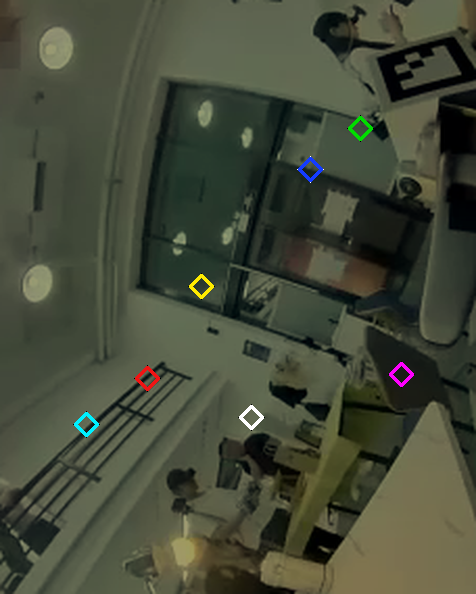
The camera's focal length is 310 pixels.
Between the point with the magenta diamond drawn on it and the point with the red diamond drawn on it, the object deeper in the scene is the point with the red diamond drawn on it.
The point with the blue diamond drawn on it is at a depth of 4.53 m.
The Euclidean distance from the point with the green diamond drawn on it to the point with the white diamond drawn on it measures 5.08 m.
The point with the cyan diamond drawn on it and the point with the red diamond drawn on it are 1.37 m apart.
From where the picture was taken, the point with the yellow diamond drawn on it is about 5.62 m away.
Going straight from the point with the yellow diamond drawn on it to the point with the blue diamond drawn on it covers 2.57 m.
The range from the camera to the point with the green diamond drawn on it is 4.16 m.
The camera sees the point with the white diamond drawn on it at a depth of 5.60 m.
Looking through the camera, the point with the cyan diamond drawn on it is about 4.37 m away.
